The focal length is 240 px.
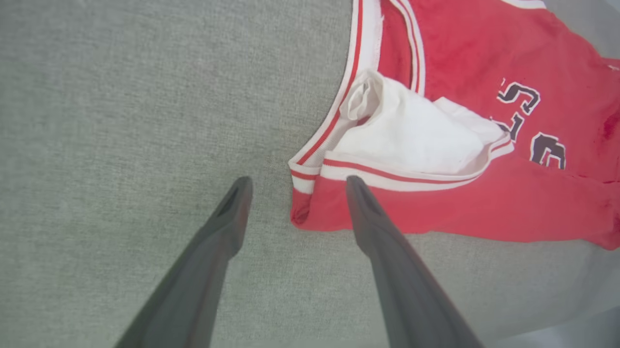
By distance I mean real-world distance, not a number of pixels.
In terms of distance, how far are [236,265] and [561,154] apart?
0.33m

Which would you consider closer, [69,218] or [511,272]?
[69,218]

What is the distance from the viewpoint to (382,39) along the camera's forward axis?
172mm

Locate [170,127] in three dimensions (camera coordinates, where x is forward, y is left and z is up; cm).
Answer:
(13.5, 7.9, 2.0)

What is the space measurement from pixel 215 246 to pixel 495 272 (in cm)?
28.1

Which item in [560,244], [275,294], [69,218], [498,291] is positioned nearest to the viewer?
[69,218]

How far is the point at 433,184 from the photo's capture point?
164 mm

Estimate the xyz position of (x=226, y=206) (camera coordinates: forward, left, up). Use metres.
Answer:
(0.084, 0.029, -0.015)

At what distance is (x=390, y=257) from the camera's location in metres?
0.07

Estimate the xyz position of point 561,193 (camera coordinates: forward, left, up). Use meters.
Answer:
(0.234, -0.264, -0.032)

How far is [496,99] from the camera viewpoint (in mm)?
207

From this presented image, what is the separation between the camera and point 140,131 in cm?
13.1

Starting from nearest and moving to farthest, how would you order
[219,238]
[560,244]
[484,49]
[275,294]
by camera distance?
1. [219,238]
2. [275,294]
3. [484,49]
4. [560,244]

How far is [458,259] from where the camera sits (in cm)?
21.1

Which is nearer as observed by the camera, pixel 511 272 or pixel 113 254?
pixel 113 254

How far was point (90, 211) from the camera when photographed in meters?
0.13

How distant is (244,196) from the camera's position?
9.1cm

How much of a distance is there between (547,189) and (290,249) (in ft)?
0.86

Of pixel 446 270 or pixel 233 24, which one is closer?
pixel 233 24

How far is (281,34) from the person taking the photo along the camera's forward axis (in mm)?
153

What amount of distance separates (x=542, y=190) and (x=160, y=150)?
0.33 meters

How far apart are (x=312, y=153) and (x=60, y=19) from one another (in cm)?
15.9

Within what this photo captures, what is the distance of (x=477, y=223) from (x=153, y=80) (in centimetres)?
27.1
